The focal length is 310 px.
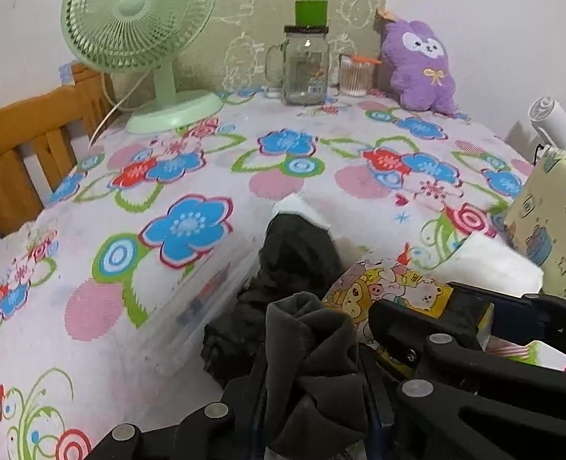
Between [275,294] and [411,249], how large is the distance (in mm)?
124

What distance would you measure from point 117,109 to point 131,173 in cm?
33.2

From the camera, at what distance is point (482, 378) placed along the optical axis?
0.055 meters

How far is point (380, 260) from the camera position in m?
0.143

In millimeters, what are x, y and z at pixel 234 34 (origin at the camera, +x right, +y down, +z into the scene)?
(-101, -385, 517)

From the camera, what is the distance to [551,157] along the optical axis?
169 millimetres

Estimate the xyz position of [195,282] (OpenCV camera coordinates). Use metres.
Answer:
(-0.052, 0.030, 0.177)

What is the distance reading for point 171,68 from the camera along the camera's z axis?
44.4 centimetres

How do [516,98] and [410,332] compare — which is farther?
[516,98]

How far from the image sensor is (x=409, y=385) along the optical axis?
56 mm

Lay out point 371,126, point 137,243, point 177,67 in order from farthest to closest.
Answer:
1. point 177,67
2. point 371,126
3. point 137,243

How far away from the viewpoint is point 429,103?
1.605 ft

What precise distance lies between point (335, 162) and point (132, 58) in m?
0.308

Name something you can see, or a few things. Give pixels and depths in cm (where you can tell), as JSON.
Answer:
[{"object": "clear plastic box", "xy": [204, 304]}, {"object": "dark grey cloth", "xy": [312, 374], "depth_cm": 8.2}]

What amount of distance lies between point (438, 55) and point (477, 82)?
0.779 ft

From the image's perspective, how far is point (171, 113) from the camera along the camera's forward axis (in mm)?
445

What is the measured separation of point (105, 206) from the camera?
294 millimetres

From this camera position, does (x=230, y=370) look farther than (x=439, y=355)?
Yes
